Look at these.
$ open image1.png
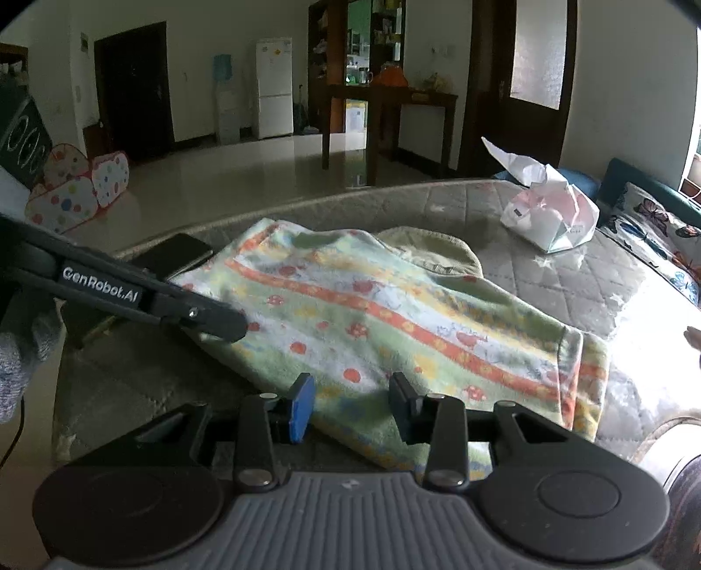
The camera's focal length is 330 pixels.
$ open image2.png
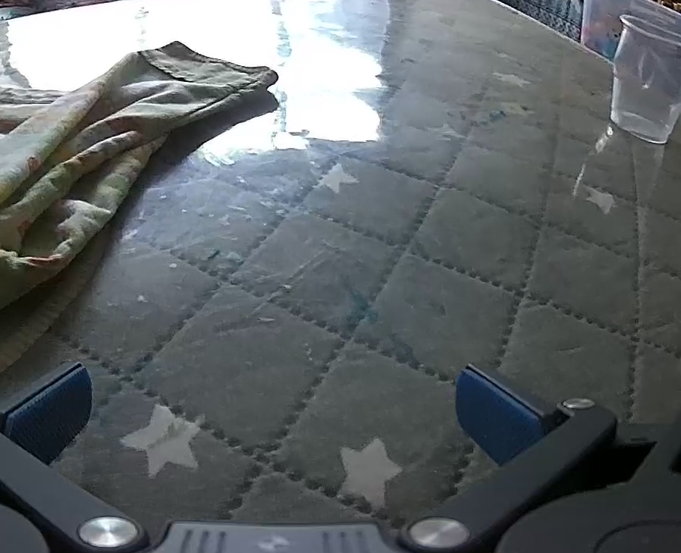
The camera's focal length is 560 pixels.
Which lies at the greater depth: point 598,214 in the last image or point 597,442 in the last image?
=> point 598,214 in the last image
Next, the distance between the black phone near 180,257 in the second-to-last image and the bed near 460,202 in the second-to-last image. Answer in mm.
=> 366 mm
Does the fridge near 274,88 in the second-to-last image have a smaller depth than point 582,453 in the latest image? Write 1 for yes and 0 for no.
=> 0
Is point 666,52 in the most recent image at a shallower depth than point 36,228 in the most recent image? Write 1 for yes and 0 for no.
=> 0
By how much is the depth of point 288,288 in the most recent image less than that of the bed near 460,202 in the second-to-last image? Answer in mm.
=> 211 mm
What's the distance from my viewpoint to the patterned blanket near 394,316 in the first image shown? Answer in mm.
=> 198 mm
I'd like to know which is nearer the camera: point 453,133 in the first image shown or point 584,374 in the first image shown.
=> point 584,374 in the first image shown
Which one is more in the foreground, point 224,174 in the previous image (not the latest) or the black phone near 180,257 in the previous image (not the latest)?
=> the black phone near 180,257 in the previous image (not the latest)
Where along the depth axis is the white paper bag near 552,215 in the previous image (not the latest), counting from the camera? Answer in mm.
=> 309 mm
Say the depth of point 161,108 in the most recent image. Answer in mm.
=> 289 mm
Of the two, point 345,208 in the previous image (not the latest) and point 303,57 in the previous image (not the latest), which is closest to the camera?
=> point 345,208 in the previous image (not the latest)
